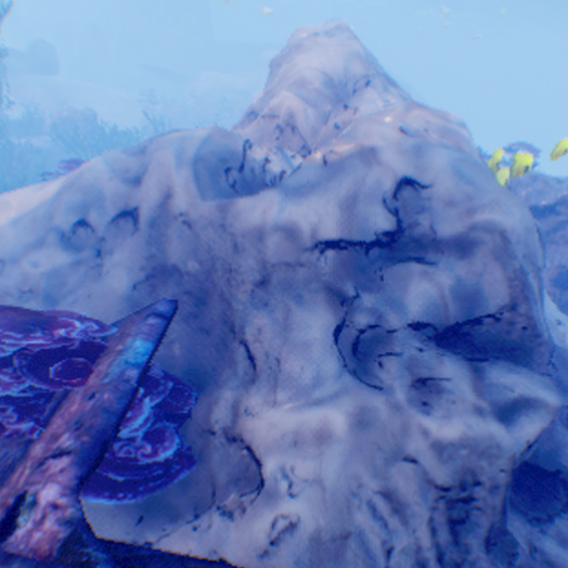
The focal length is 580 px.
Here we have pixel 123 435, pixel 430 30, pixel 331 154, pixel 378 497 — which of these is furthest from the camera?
pixel 430 30

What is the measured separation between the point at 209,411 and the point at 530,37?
74313 millimetres

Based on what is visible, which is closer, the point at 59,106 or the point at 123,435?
the point at 123,435

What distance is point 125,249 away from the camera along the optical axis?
706cm

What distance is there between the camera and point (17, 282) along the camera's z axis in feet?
25.2

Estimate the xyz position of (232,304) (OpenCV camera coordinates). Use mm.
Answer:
(-491, 232, 5846)

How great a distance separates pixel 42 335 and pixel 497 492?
390cm

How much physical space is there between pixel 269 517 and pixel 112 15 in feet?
186

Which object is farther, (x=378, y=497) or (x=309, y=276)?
(x=309, y=276)

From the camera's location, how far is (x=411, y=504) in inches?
178

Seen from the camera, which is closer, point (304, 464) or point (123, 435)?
point (304, 464)

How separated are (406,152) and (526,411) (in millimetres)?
2899

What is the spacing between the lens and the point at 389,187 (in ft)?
19.6

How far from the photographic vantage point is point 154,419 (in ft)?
17.4

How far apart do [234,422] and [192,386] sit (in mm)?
1357

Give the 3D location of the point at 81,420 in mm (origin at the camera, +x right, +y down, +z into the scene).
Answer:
(-1411, 984, 4118)

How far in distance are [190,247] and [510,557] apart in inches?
178

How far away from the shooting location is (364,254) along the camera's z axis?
5901 mm

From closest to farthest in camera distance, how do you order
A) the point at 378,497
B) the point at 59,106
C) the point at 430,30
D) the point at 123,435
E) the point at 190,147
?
1. the point at 378,497
2. the point at 123,435
3. the point at 190,147
4. the point at 59,106
5. the point at 430,30

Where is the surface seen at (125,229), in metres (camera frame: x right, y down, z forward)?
(-1.94, -0.63, 7.47)

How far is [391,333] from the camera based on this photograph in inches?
214

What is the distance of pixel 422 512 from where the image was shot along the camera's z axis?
4.54 metres

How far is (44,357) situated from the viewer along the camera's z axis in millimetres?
4869
